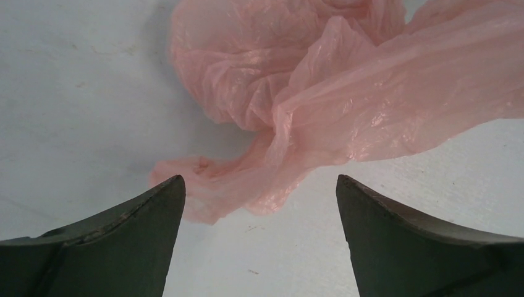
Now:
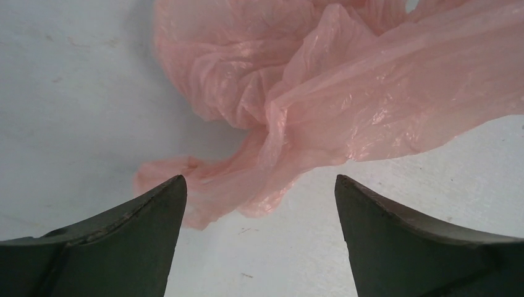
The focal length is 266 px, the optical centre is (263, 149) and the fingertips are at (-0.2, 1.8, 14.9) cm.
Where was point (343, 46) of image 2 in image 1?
[344, 55]
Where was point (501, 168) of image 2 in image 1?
[502, 173]
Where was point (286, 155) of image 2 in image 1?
[291, 156]
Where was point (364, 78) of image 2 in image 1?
[363, 84]
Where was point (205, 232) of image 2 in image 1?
[215, 228]
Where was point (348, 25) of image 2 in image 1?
[349, 36]
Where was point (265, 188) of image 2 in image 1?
[271, 187]
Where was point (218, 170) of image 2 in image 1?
[227, 169]
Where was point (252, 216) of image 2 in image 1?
[259, 214]
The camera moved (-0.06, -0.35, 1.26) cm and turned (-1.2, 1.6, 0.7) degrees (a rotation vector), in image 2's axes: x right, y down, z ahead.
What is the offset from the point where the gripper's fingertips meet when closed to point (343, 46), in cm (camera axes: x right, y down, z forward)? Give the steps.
Match in image 1: (344, 55)
Lens distortion: small
Corrected for the turn = (344, 55) rotated by (1.2, -1.6, -0.7) degrees = (335, 49)
Shift in x = 335 - 343 = -8 px, too small to triangulate
Depth by eye ≈ 17.2 cm
Right of the camera = (x - centre x) × depth / focal length = (343 - 263) × 17.2 / 266 = 5.2 cm
Down from the camera = (y - centre y) × depth / focal length = (46 - 149) × 17.2 / 266 = -6.7 cm
From the fingertips = (right, down, depth) - fingertips = (5.2, -6.7, 17.2) - (-0.2, 1.8, 14.9) = (5.4, -8.5, 2.3) cm
Between the fingers? no
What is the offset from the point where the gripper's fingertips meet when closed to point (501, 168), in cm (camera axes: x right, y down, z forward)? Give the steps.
Match in image 1: (502, 173)
Lens distortion: small
Corrected for the turn = (502, 173) rotated by (1.2, -1.6, -0.7) degrees = (489, 164)
Shift in x = 489 - 501 = -12 px
Pixels from centre = 489 - 263 = 226 px
Depth = (focal length × move right - pixels from centre × move ahead) / shift = (266 × (-0.06) - 226 × 1.26) / (-12) = (-15.96 - 284.76) / (-12) = -300.72 / (-12) = 25.1 cm
Right of the camera ≈ 22.7 cm
Down from the camera ≈ 1.8 cm
From the fingertips = (right, down, depth) - fingertips = (22.7, 1.8, 25.1) - (-0.2, 1.8, 14.9) = (22.9, 0.0, 10.2) cm
Between the fingers? no
